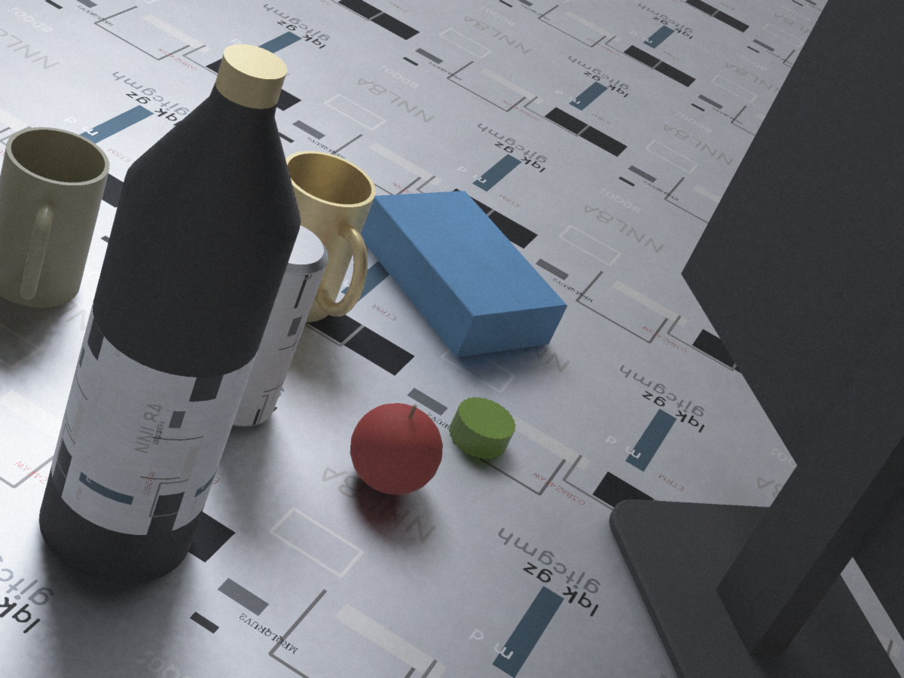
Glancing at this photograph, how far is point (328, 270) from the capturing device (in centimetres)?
104.1

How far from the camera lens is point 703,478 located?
42.69 inches

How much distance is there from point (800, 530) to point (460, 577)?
0.211 meters

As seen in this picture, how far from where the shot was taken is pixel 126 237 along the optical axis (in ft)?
2.306

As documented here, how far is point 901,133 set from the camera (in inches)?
35.08

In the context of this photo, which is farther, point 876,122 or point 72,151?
point 72,151

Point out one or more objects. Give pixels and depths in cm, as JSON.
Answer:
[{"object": "cap", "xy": [482, 428], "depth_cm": 100.8}, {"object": "mug", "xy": [47, 214], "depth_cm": 91.4}]

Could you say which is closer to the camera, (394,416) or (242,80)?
(242,80)

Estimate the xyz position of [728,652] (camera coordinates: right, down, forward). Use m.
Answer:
(0.175, 0.199, 0.931)

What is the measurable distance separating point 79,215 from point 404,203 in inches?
11.83

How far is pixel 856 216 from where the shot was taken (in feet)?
3.022

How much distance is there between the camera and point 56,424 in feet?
2.947

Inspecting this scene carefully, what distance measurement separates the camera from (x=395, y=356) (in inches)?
42.18

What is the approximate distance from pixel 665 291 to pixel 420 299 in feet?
0.861

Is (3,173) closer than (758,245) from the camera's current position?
Yes

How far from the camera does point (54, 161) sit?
980mm

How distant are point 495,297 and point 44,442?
36.6cm

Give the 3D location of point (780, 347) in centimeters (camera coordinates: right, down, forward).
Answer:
(21.9, 0.6, 97.9)
